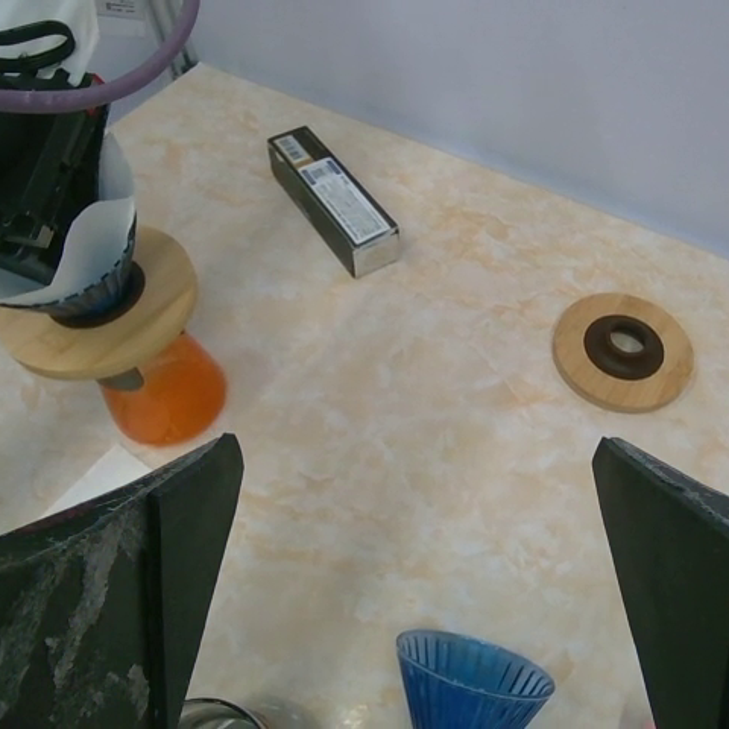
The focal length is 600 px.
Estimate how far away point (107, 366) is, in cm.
34.3
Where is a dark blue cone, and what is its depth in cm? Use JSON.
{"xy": [498, 676], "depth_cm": 37.2}
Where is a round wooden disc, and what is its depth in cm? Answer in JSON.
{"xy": [626, 395], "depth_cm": 48.9}
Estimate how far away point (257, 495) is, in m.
0.45
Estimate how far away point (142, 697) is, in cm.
9.7
